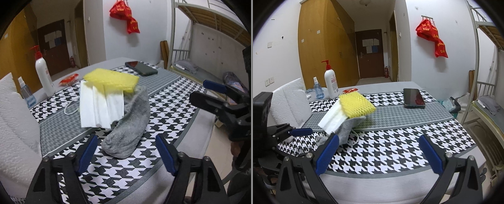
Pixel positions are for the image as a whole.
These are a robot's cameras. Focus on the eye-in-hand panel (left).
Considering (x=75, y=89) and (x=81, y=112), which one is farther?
(x=75, y=89)

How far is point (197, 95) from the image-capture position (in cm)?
8.7

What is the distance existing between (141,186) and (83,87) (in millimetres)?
211

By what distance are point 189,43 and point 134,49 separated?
128.6 cm

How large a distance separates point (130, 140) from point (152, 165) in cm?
5.3

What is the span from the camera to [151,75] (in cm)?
35.1

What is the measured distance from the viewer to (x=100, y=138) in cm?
16.4

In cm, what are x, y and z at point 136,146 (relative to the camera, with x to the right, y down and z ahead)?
(1.5, 5.8, 14.3)

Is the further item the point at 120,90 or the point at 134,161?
the point at 120,90

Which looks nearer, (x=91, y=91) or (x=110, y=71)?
(x=91, y=91)

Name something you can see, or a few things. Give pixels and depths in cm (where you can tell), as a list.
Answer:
- yellow foam net sleeve (111, 80)
- grey sock (127, 133): 14.2 cm
- houndstooth cloth (125, 171): 12.1 cm
- white pleated face mask (100, 107): 17.7 cm

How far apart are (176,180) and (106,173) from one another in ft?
0.356

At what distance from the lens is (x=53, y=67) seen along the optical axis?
2554mm

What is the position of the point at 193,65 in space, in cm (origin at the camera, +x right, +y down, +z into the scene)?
(118.4, -76.8, 126.3)

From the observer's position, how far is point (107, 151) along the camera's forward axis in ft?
0.418

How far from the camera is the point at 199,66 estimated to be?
1.474 metres

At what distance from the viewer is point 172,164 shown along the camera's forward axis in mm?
63

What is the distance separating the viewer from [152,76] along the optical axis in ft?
1.127
